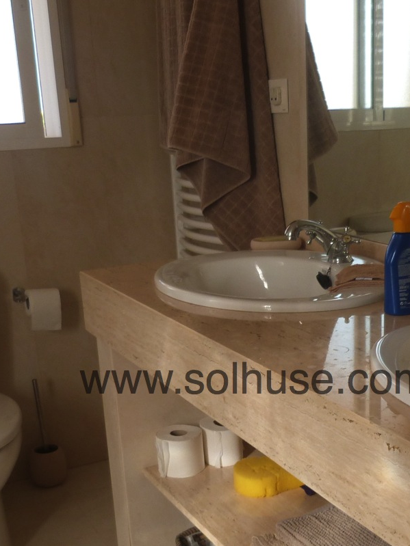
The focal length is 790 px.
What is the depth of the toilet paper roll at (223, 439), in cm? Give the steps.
Opposite edges: (214, 419), (214, 467)
True span across the line of sight ≈ 11.8 cm
Apparent span = 467 - 419 = 48 px
Distance = focal length · true span / apparent span = 790 · 11.8 / 48 = 194.2 cm
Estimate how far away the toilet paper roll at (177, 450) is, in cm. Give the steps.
Opposite edges: (180, 424), (180, 477)
True span across the line of sight ≈ 13.0 cm
Apparent span = 477 - 424 = 53 px
Distance = focal length · true span / apparent span = 790 · 13.0 / 53 = 193.8 cm
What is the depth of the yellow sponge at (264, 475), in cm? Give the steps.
Opposite edges: (235, 490), (304, 484)
True span across the line of sight ≈ 15.9 cm
Apparent span = √((304 - 235)² + (490 - 484)²) = 69 px
Distance = focal length · true span / apparent span = 790 · 15.9 / 69 = 182.0 cm
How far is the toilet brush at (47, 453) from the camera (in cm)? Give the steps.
Opposite edges: (36, 379), (36, 485)
True span across the line of sight ≈ 36.0 cm
Apparent span = 485 - 379 = 106 px
Distance = focal length · true span / apparent span = 790 · 36.0 / 106 = 268.3 cm
